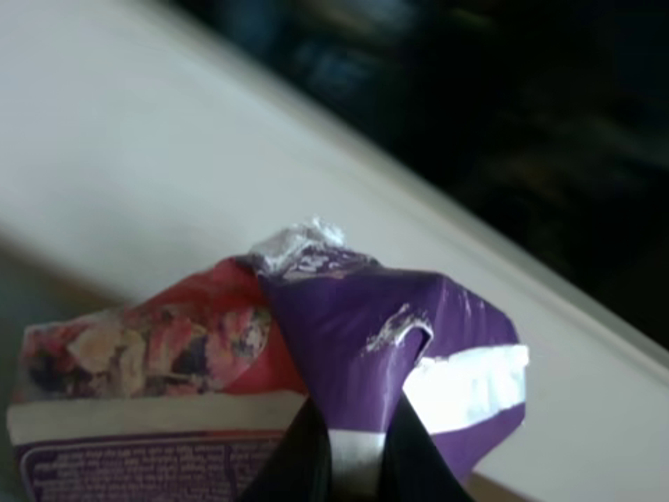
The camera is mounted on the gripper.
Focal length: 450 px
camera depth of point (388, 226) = 523 millimeters
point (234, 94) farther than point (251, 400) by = 379 millimeters
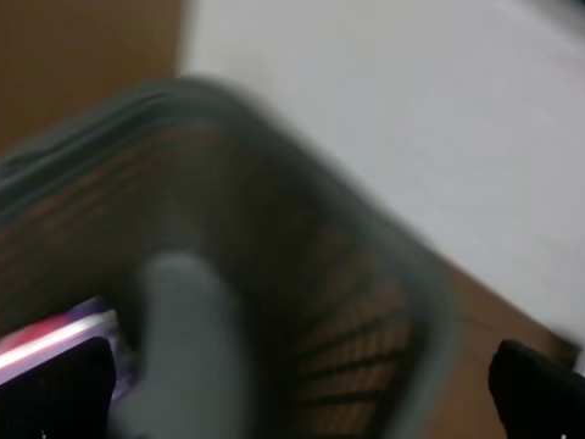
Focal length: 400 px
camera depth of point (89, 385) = 90 millimeters
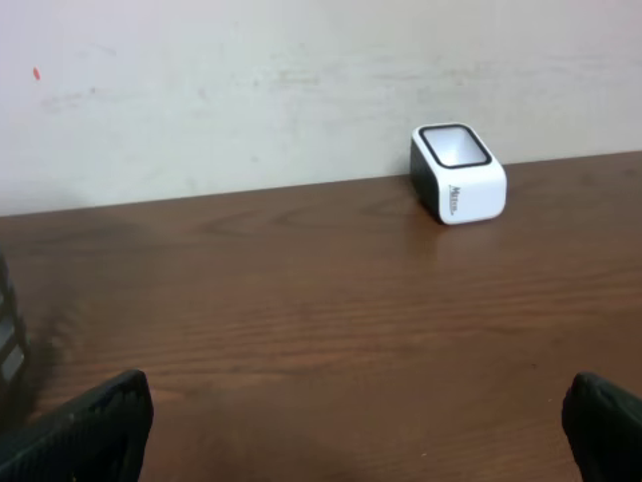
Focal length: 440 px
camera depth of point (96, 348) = 356 millimeters
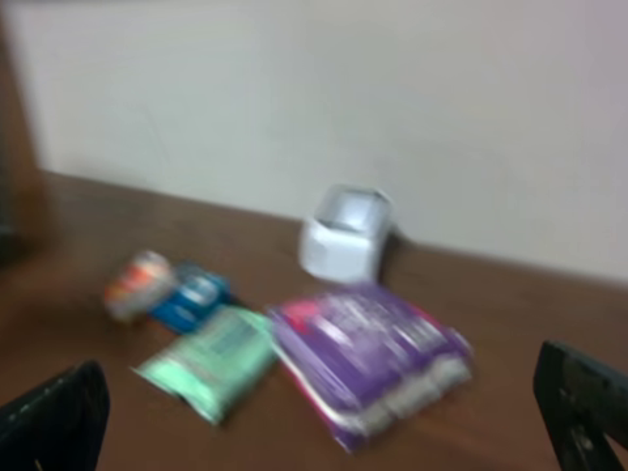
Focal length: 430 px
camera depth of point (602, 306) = 482 millimeters
